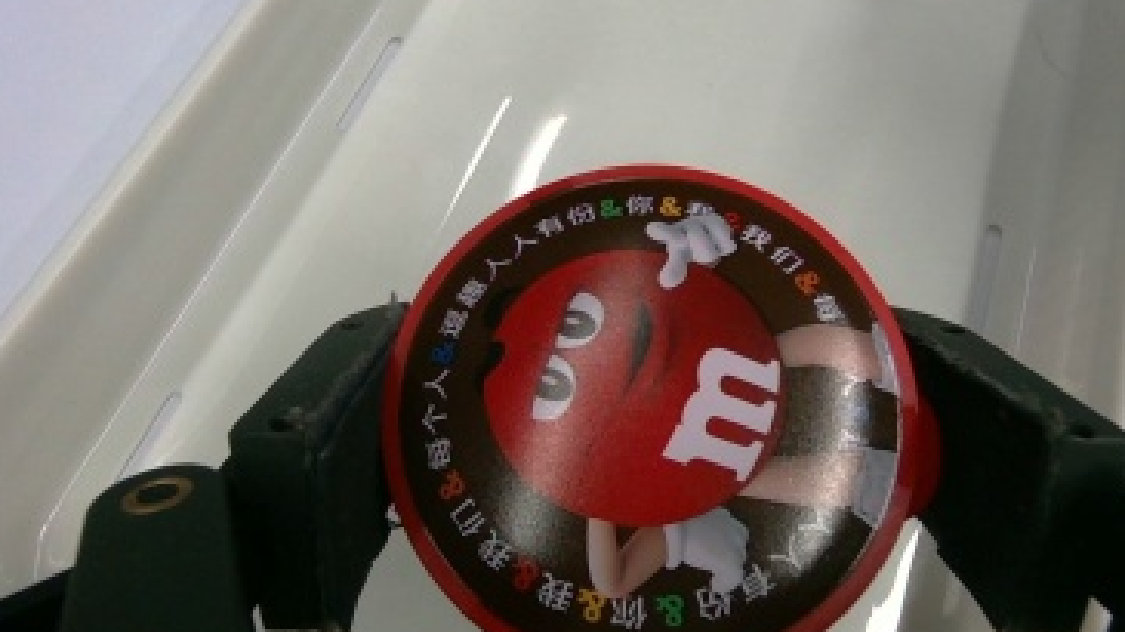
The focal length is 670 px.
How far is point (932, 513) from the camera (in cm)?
8.0
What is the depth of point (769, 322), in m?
0.074
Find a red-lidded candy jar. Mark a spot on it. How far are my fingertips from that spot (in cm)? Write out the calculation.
Where the fingertips would meet: at (639, 350), depth: about 11.4 cm
Red-lidded candy jar: at (654, 417), depth: about 7.1 cm
Forward = object depth - fingertip depth = 7.1 - 11.4 = -4.3 cm
Right of the fingertips: about -0.2 cm
Down from the fingertips: about 0.4 cm
Total distance = sqrt(forward^2 + right^2 + down^2) = sqrt((-4.3)^2 + (-0.2)^2 + 0.4^2) = 4.3 cm
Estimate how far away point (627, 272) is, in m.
0.077
